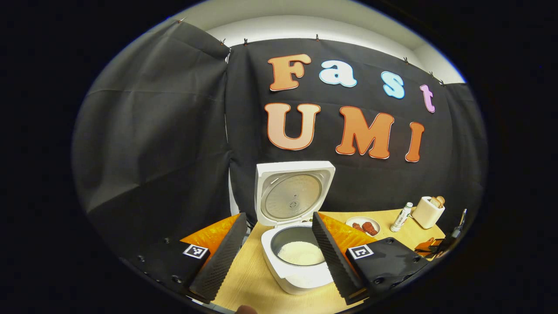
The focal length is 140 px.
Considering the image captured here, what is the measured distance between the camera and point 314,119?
2.367ft

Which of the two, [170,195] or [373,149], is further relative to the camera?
[373,149]

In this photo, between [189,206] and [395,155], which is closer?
[189,206]

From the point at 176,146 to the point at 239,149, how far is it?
429mm

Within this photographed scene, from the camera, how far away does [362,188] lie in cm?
75.0

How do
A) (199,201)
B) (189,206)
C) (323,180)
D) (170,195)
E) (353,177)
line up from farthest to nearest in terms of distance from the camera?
(353,177)
(199,201)
(189,206)
(170,195)
(323,180)

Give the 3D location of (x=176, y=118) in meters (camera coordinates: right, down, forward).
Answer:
(-0.459, -0.200, 0.469)

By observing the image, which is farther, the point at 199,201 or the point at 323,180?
the point at 199,201

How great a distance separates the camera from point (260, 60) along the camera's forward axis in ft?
2.235

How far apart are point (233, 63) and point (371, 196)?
4.543 ft

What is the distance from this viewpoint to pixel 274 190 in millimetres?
341

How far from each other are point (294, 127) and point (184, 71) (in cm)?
70.7

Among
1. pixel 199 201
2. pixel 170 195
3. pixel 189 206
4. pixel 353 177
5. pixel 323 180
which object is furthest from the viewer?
pixel 353 177

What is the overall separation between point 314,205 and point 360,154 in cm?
48.9

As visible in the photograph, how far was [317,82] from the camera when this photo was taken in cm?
66.1

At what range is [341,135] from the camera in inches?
27.94

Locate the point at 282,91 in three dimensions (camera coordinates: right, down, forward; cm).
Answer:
(1.5, -43.9, 72.1)

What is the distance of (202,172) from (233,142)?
1.010 feet

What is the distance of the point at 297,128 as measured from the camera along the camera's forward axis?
29.99 inches

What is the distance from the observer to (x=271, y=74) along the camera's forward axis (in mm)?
701

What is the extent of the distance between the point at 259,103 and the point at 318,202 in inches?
27.47

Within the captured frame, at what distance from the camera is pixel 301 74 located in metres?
0.666

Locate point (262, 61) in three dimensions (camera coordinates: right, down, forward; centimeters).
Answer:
(-11.5, -70.5, 68.1)
